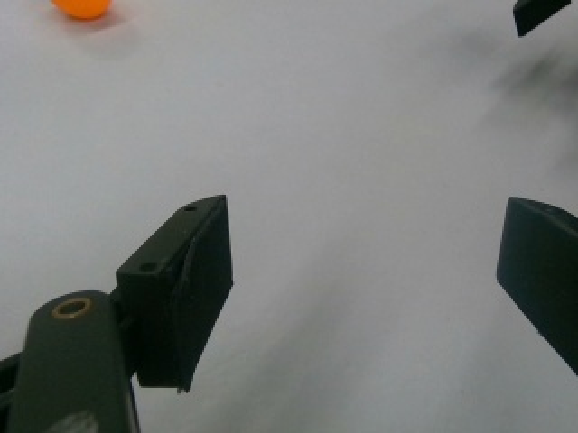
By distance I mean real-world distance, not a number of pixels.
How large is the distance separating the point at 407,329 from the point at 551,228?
91 mm

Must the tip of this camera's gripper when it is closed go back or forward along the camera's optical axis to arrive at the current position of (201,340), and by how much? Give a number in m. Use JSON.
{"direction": "back", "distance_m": 0.028}

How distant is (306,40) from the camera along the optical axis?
0.286 metres

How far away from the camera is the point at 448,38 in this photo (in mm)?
311

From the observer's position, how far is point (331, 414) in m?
0.138

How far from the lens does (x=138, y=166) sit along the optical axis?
200mm

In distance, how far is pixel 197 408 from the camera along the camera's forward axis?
0.450ft

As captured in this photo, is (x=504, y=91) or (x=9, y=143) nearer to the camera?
(x=9, y=143)

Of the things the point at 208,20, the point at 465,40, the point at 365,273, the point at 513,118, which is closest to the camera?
the point at 365,273

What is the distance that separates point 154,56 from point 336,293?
0.193m

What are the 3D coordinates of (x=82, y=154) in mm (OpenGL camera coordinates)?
(-101, 31, -202)

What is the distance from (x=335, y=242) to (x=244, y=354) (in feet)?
0.210

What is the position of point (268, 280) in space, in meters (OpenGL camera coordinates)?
(-0.008, -0.027, -0.168)

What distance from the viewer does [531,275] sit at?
3.32 inches

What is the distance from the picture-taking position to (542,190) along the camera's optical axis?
0.703ft

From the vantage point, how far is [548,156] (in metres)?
0.233

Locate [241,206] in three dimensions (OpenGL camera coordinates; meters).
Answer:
(-0.022, 0.005, -0.190)

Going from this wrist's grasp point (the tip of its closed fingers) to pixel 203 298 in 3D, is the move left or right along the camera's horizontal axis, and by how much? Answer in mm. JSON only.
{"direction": "left", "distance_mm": 39}

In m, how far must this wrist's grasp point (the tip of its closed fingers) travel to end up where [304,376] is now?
0.065

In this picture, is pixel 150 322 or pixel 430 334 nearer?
pixel 150 322

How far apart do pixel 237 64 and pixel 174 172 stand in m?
0.101

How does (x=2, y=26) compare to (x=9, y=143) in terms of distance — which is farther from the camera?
(x=2, y=26)

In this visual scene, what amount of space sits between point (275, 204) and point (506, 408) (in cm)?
13.0

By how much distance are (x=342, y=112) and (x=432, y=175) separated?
0.224 feet

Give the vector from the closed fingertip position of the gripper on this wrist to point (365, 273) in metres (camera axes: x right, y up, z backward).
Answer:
(0.014, -0.019, -0.062)

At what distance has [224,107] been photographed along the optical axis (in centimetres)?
23.2

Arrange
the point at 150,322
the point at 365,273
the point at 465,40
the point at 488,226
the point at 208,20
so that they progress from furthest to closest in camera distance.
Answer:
the point at 465,40 > the point at 208,20 > the point at 488,226 > the point at 365,273 > the point at 150,322
